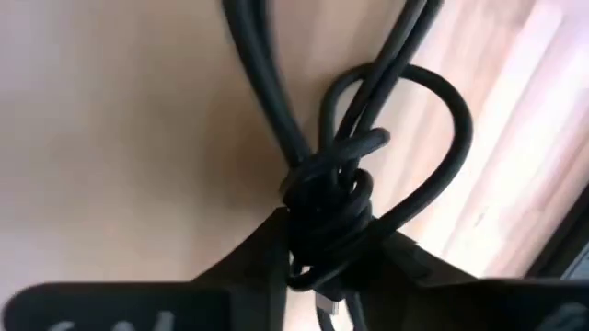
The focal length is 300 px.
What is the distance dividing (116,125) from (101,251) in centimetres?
4.3

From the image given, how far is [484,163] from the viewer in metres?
0.155

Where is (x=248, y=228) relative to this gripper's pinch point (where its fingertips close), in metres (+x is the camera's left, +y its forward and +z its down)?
(0.028, 0.003, 0.005)

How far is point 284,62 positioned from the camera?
89 mm

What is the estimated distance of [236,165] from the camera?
0.098 m

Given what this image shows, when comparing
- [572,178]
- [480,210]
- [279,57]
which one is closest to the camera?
[279,57]

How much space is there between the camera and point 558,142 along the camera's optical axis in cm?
17.5

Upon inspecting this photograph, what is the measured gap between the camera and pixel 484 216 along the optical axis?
0.176 meters

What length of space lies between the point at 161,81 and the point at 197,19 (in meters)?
0.019

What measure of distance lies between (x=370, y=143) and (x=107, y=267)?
0.094m

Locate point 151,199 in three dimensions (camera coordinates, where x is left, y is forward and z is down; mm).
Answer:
(44, 92, 11)

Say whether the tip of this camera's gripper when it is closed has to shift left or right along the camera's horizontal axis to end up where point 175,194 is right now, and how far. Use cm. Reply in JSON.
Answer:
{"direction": "left", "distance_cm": 4.8}

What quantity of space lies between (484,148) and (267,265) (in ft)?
0.450

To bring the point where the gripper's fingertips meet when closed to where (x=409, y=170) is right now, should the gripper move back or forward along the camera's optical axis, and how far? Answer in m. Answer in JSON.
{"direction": "forward", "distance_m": 0.025}

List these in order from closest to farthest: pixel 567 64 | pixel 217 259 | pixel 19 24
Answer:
pixel 19 24, pixel 217 259, pixel 567 64

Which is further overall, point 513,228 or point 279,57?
point 513,228

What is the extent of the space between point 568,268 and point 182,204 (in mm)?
281

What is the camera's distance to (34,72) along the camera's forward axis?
67 mm

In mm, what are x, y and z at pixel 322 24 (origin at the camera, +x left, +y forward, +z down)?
(-9, 89, -43)

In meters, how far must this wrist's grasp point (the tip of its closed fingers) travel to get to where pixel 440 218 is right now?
0.086

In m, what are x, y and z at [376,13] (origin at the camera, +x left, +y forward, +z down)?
(-0.027, 0.094, -0.049)

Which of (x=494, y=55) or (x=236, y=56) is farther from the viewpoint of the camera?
(x=494, y=55)

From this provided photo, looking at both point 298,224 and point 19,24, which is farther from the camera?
point 298,224

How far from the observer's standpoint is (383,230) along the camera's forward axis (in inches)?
3.25

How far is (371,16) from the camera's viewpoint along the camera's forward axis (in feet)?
0.306

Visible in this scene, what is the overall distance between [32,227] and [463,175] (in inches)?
6.88

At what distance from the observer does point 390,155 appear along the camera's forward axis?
0.408 ft
